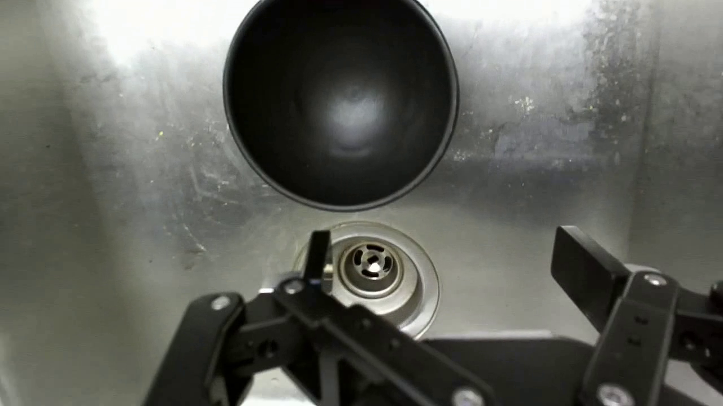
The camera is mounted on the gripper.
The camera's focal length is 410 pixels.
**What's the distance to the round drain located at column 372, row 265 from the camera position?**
12.3 inches from the camera.

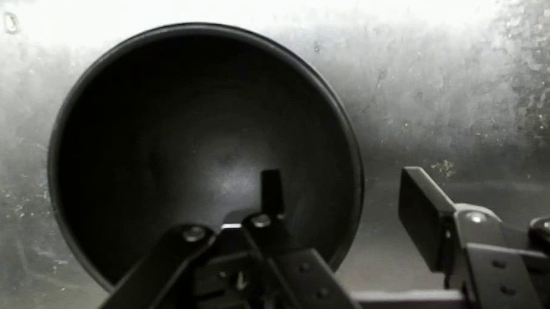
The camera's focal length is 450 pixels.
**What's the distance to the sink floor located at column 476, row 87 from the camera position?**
7.9 inches from the camera.

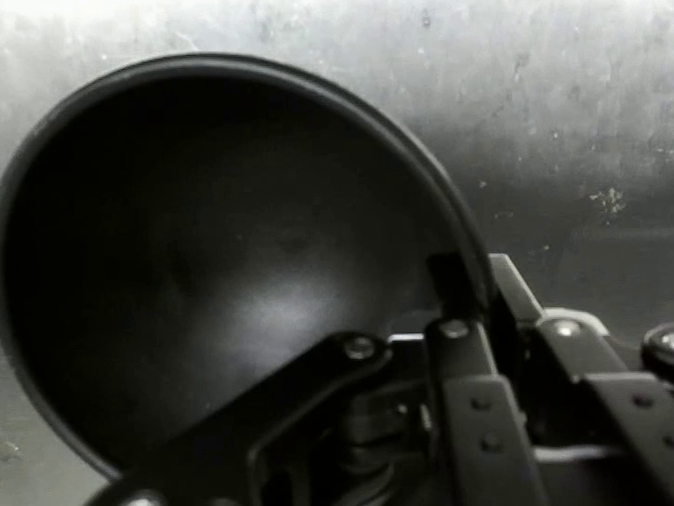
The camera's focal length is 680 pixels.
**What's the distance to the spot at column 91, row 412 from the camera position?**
7.3 inches from the camera.

